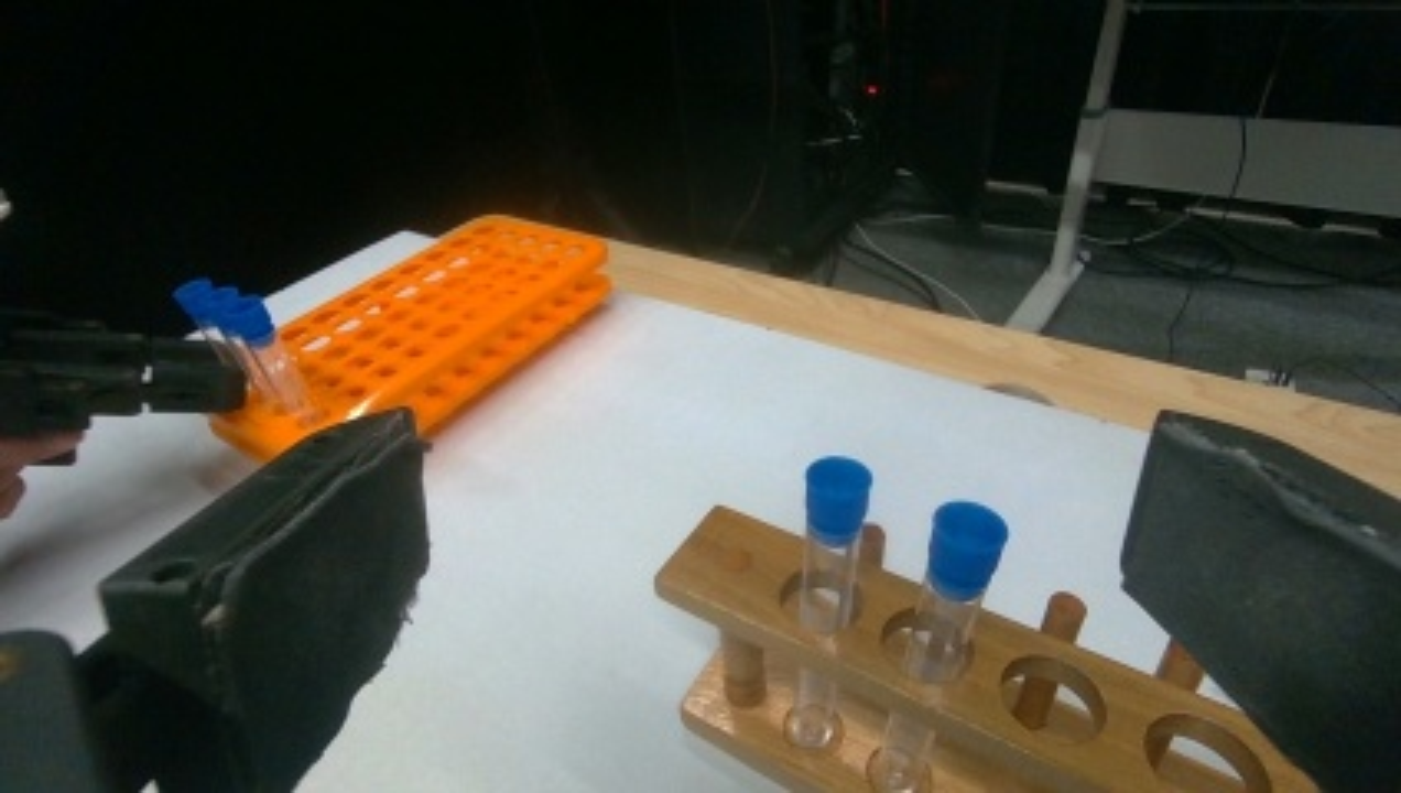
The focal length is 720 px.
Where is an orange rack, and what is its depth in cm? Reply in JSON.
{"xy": [404, 345], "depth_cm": 40.5}
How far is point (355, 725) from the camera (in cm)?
27.3
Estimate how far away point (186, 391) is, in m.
0.342
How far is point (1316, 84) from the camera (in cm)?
143.8
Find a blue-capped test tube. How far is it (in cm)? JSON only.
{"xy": [837, 477], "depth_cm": 17.8}
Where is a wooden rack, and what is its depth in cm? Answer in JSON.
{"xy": [1012, 731], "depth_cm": 16.2}
